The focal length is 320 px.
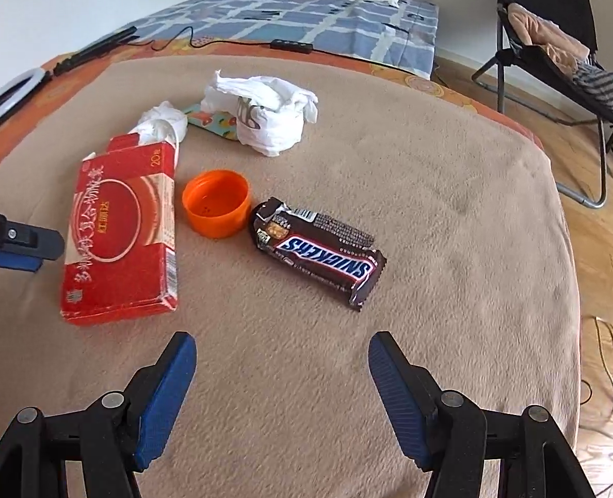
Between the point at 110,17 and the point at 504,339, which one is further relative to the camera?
the point at 110,17

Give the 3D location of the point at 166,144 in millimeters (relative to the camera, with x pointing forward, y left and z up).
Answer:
(216, 106, 81)

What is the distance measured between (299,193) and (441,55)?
157.6 centimetres

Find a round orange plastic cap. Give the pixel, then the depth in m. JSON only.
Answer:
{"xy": [216, 203], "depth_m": 0.211}

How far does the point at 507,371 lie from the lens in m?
0.164

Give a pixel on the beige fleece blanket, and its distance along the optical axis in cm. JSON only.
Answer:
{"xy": [392, 158], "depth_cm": 26.2}

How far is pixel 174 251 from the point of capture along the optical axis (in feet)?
0.603

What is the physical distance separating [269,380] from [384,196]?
0.156 metres

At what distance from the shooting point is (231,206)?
0.210 metres

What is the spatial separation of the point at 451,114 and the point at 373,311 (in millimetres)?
262

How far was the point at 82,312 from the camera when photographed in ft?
0.486

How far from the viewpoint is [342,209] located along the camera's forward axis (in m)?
0.224

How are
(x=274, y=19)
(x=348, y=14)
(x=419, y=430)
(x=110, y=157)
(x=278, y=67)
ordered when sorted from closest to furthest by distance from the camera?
(x=419, y=430), (x=110, y=157), (x=278, y=67), (x=274, y=19), (x=348, y=14)

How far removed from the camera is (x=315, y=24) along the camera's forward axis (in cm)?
59.4

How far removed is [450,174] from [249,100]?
0.181 metres

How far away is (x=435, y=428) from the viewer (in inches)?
2.62

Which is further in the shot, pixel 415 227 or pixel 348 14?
pixel 348 14

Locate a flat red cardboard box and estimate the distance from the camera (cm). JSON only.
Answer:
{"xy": [121, 233], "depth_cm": 17.3}

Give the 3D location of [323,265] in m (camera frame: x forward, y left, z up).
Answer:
(0.180, -0.010, -0.009)

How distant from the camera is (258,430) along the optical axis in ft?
0.458
